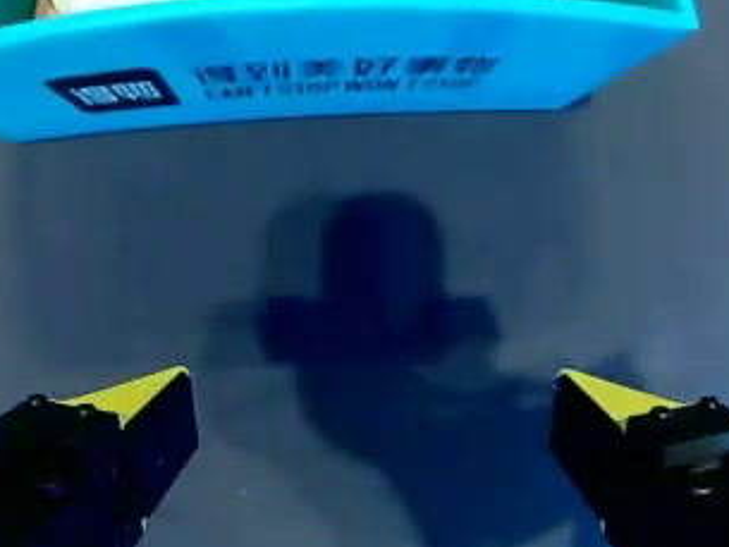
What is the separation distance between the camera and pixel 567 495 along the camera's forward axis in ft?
1.045

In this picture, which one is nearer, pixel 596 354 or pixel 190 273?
pixel 190 273

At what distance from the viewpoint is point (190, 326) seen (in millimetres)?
285

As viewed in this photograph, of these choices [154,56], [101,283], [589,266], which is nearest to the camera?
[154,56]

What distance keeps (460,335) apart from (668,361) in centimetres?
17.1

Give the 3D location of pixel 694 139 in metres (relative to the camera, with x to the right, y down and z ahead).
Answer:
(0.258, -0.095, 0.322)

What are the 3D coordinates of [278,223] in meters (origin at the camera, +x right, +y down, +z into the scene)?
(-0.050, -0.028, 0.288)

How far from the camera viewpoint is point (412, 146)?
29.6 centimetres

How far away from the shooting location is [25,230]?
0.883 ft

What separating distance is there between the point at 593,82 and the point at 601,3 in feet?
0.310

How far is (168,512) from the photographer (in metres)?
0.287

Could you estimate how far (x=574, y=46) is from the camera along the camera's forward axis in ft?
0.635

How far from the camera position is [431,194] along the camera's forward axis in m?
0.298

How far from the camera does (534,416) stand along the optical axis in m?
0.312

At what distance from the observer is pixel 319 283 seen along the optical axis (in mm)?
293

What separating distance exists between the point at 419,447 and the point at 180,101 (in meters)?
0.244

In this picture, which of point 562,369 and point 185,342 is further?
point 562,369

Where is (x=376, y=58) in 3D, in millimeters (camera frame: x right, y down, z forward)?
(5, -91, 199)

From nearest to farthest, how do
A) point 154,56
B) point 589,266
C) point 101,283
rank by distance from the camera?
point 154,56 < point 101,283 < point 589,266

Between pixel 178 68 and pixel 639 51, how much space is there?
0.700 feet

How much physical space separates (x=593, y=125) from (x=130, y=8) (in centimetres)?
29.4

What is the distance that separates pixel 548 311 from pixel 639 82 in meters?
0.185

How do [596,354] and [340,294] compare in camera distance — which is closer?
[340,294]
